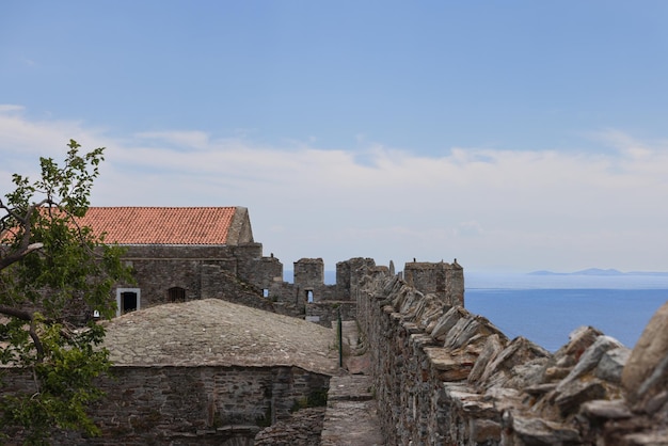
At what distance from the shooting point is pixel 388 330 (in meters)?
9.10

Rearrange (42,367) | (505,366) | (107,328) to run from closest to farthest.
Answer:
(505,366), (42,367), (107,328)

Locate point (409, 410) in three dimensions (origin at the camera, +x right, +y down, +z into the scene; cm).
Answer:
(69, 172, 636)

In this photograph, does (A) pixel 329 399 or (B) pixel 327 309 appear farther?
(B) pixel 327 309

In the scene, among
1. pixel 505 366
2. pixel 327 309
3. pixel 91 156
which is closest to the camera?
pixel 505 366

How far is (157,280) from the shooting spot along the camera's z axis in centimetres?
3331

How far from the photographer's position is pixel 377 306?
1180cm

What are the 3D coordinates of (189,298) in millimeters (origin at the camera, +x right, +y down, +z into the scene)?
(-6928, 3605, 33094)

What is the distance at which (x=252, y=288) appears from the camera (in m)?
33.2

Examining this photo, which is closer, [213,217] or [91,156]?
[91,156]

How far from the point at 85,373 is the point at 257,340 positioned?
18.5 feet

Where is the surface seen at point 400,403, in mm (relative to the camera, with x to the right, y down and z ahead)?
(718, 1948, 7438)

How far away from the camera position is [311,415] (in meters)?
14.5

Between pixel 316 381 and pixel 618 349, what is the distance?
14.1 metres

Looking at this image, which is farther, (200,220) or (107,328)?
(200,220)

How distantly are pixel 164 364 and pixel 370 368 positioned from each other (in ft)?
16.9

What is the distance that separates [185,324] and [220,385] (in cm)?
279

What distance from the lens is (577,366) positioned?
2.50 m

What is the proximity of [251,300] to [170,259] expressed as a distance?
459cm

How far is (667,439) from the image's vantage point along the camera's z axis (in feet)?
5.90

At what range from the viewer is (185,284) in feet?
109

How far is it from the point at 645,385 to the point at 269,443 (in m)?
11.0

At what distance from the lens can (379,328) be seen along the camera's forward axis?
11.3 metres
